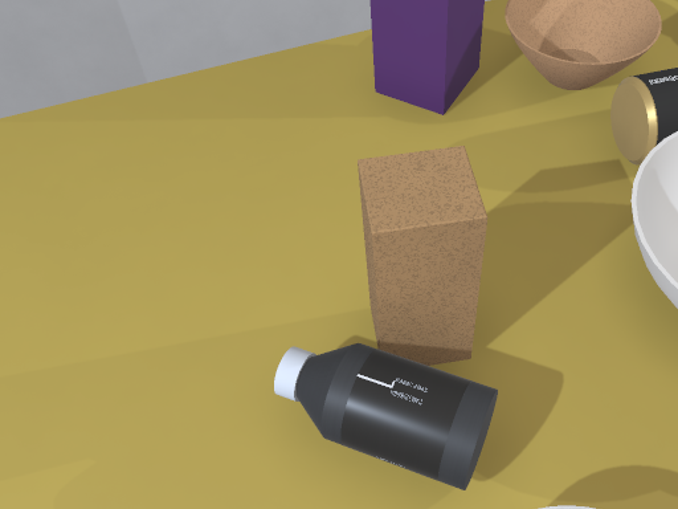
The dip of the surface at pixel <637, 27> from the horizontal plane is 56°.
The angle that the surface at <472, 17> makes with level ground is 90°.
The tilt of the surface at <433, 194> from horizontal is 0°.
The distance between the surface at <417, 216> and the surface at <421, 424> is 0.109 m.
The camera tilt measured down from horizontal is 50°.
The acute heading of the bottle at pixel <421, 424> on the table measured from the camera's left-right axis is 25°.
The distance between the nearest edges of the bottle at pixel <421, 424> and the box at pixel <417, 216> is 0.004 m.
